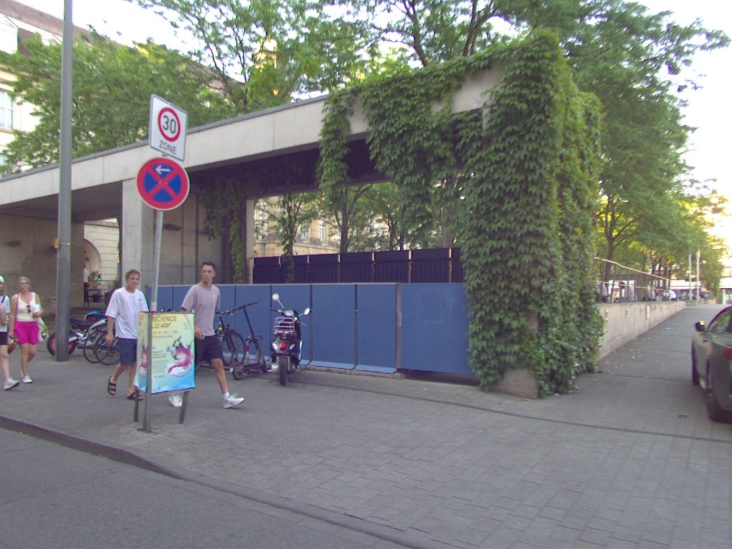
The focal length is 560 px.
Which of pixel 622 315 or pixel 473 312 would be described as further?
pixel 622 315

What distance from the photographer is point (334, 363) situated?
1015 centimetres

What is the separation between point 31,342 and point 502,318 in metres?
7.80

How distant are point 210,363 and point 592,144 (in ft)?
26.3

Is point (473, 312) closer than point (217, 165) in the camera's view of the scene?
Yes

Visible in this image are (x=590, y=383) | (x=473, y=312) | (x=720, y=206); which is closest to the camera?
(x=473, y=312)

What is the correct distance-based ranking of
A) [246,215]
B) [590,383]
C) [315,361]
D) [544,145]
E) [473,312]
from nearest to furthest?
[544,145] < [473,312] < [590,383] < [315,361] < [246,215]

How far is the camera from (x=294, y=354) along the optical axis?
28.5 ft

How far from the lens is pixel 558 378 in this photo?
8.61 m

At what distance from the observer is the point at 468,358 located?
29.1ft

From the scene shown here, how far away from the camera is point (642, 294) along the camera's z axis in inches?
779

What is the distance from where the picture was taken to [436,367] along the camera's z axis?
917 cm

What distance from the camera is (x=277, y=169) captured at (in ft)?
44.5

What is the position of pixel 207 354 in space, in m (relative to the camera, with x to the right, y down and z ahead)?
(-2.05, 1.00, 7.11)

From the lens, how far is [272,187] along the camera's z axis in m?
15.7

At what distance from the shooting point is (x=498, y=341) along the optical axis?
8.44 metres

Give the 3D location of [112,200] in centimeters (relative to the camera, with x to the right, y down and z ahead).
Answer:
(-838, -239, 1793)

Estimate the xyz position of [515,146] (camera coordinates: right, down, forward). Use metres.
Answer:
(2.08, -1.74, 8.25)

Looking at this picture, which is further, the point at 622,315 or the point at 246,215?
the point at 246,215

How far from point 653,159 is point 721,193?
29727 mm

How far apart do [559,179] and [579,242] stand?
4.12 feet

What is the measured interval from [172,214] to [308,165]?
437 centimetres

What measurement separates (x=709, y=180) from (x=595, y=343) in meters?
35.3
